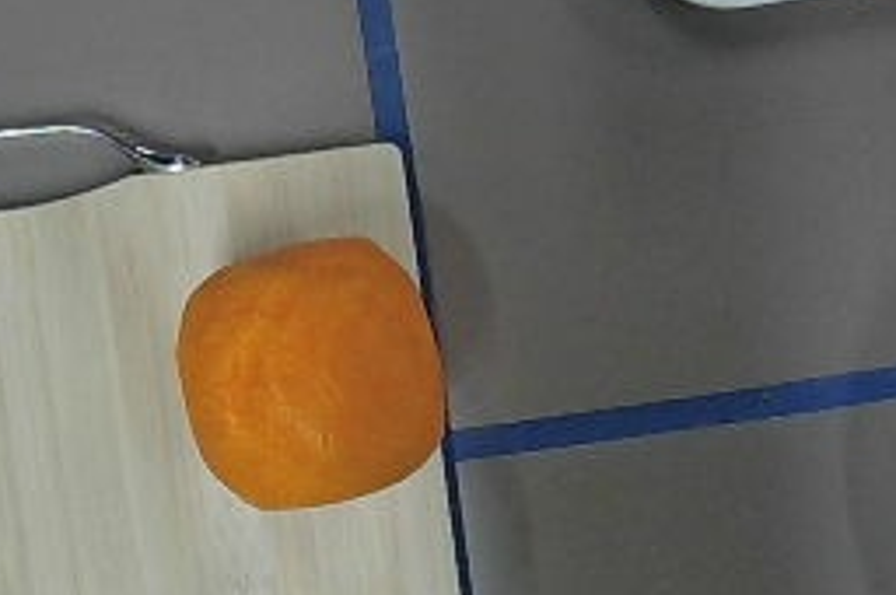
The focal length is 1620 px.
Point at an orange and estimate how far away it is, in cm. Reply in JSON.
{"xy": [306, 341], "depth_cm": 41.1}
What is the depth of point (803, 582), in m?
0.500
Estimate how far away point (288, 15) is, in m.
0.481
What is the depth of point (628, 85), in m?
0.482
